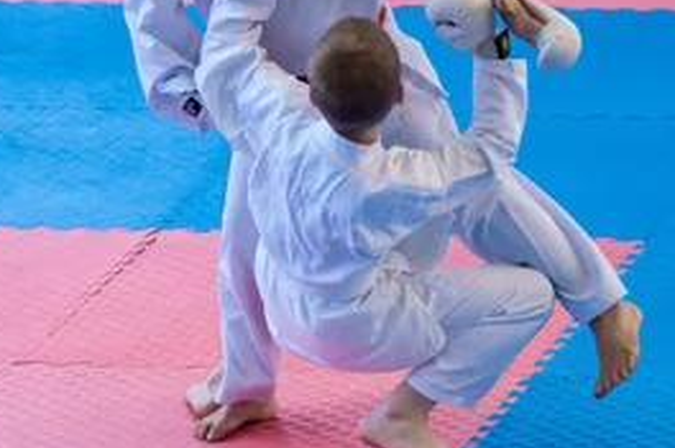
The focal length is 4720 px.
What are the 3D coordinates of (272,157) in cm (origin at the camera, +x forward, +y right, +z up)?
(998, -14, 14)

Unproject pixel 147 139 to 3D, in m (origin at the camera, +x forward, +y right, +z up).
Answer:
(14.79, -0.60, 0.26)

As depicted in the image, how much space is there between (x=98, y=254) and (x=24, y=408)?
1775 mm

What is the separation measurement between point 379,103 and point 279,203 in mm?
545

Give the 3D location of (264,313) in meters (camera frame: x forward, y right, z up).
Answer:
(10.61, -0.16, -0.20)

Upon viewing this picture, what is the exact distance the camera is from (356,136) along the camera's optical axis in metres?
9.64

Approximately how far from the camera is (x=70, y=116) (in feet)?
50.0

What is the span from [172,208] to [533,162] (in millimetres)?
1154

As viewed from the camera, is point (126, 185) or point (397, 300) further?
point (126, 185)

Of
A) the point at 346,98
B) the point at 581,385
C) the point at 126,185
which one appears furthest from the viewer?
the point at 126,185

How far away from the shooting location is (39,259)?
42.8 feet

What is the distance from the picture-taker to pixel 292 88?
32.9ft

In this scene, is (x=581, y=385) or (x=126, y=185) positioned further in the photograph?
(x=126, y=185)

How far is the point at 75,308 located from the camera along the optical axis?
1234cm

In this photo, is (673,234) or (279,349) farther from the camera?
(673,234)

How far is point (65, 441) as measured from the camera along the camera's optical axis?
1095 centimetres

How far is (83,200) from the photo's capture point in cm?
1382

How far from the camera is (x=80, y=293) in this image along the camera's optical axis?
12.5 metres

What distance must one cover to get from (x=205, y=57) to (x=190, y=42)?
1.17 feet

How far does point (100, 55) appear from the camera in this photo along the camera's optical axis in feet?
53.5

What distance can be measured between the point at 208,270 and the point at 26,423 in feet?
5.53

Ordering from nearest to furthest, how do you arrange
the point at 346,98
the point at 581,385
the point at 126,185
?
the point at 346,98 < the point at 581,385 < the point at 126,185

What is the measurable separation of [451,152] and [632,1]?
7118mm
